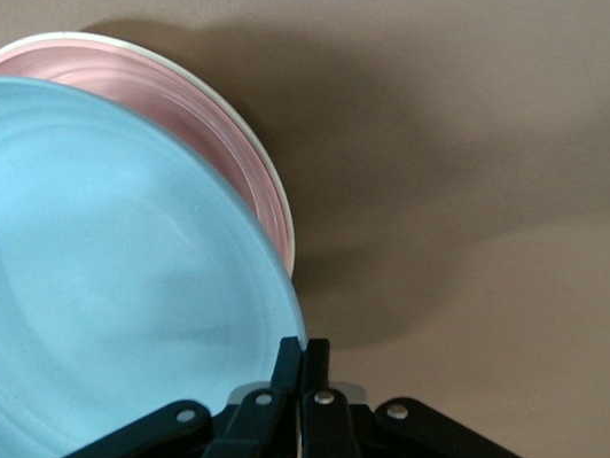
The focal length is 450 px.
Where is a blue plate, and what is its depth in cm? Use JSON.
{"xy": [116, 289], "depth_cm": 18.9}
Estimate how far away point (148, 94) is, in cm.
20.4
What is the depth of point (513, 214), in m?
0.221
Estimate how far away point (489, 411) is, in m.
0.277
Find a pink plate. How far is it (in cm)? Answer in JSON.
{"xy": [194, 110], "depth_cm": 20.3}
